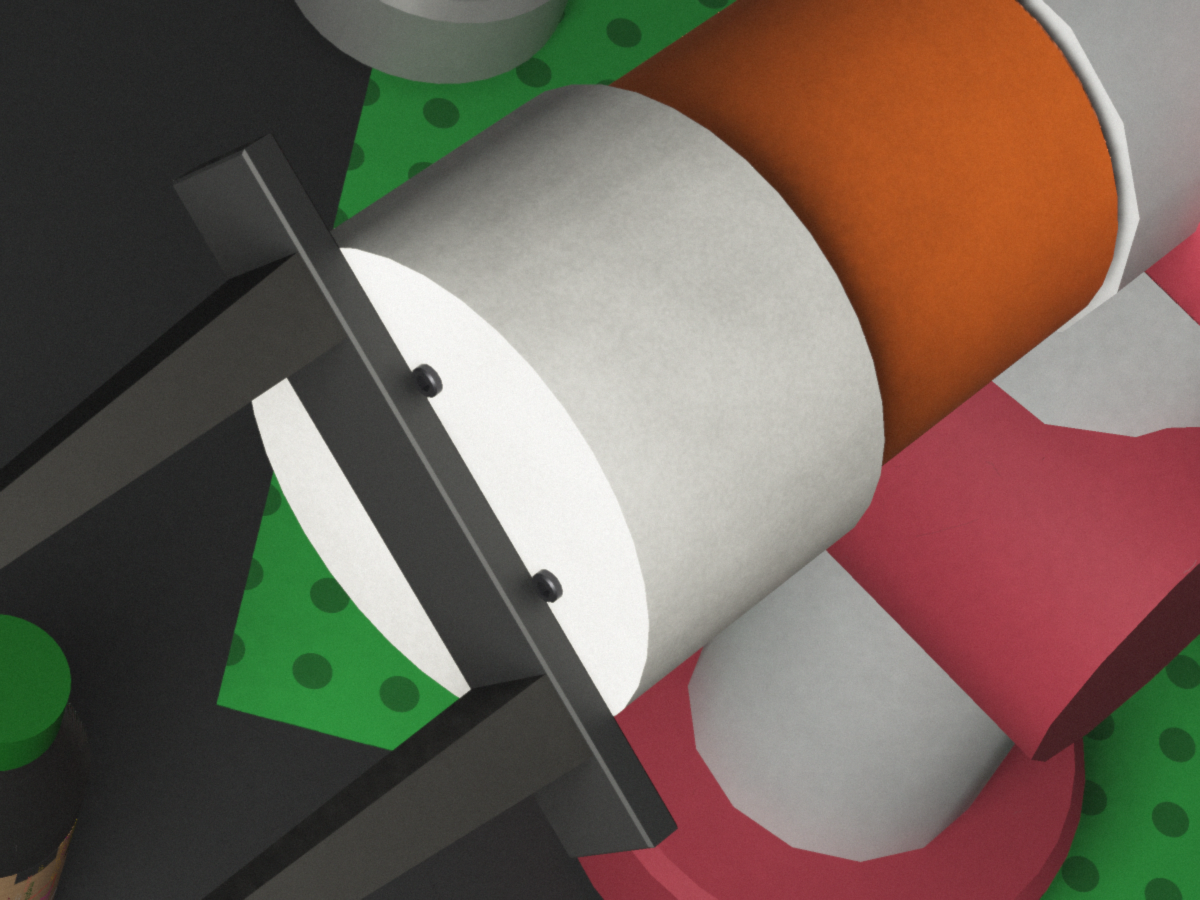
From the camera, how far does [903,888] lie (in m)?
0.958

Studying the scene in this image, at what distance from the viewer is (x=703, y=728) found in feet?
3.146

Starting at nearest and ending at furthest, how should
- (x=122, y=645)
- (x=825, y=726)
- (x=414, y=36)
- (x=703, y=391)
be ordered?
(x=703, y=391)
(x=825, y=726)
(x=122, y=645)
(x=414, y=36)

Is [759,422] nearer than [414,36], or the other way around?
[759,422]

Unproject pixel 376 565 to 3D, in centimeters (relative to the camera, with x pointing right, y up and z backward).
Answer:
(-3.3, -1.7, -60.9)

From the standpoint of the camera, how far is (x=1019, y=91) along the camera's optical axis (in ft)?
2.003

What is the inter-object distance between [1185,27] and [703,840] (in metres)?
0.365

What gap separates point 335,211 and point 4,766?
0.860ft

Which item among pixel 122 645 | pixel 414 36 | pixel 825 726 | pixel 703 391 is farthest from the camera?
pixel 414 36

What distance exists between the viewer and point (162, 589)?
992mm

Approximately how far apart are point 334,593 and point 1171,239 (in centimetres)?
39.7

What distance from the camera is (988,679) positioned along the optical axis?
838 mm

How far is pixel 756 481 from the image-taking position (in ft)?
1.877

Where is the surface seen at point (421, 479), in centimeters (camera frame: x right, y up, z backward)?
(-2.5, -0.4, -57.5)

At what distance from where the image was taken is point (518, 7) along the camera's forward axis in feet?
3.513

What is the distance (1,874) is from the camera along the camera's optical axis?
0.865m

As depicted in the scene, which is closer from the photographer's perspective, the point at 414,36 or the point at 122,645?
the point at 122,645

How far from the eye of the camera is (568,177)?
1.887 feet

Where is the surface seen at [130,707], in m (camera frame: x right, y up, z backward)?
(-0.112, -0.062, -0.974)

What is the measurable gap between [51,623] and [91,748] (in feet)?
0.113

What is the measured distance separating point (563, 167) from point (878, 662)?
12.92 inches

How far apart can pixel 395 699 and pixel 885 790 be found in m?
0.132
